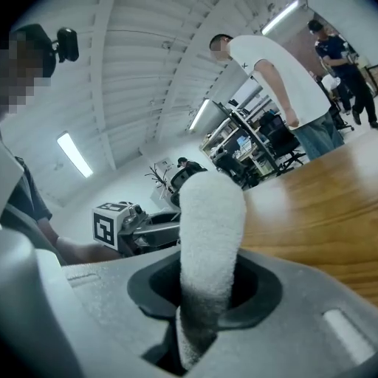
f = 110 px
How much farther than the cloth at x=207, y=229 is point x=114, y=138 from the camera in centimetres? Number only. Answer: 223
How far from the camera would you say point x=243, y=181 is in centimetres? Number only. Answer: 282
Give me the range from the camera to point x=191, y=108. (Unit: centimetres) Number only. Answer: 314
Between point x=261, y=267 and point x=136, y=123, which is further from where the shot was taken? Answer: point x=136, y=123
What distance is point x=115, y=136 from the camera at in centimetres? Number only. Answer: 225
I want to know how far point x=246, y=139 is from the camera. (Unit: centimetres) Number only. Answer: 231
